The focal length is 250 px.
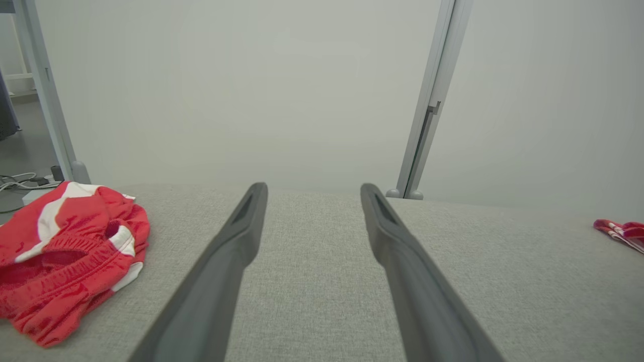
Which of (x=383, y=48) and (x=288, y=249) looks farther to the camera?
(x=383, y=48)

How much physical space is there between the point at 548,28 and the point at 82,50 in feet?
3.731

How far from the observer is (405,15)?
1.792 ft

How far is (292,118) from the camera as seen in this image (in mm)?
651

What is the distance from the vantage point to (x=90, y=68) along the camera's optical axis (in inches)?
23.72

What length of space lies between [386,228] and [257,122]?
2.059 ft

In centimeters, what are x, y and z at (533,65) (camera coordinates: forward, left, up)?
(57.7, -52.4, 27.1)

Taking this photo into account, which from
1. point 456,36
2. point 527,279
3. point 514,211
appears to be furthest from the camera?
point 456,36

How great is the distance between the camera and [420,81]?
23.84 inches

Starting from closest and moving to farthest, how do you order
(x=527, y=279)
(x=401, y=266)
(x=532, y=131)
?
(x=401, y=266) < (x=527, y=279) < (x=532, y=131)

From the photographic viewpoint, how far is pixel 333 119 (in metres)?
0.649

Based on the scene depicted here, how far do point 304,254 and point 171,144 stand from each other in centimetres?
60.3

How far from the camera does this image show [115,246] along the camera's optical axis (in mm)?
216

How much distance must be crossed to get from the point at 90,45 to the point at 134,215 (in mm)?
592

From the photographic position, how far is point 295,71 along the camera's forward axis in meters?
0.601

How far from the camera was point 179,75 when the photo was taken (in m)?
0.609

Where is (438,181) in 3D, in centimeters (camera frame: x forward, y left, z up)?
(71.9, -34.9, -1.8)

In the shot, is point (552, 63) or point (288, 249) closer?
point (288, 249)

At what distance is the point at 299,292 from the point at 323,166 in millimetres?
496

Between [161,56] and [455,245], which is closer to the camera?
[455,245]

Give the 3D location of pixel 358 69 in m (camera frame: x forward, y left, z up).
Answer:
(0.597, -0.093, 0.259)

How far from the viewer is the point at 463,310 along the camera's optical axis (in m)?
0.057

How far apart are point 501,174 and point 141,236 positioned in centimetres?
84.8
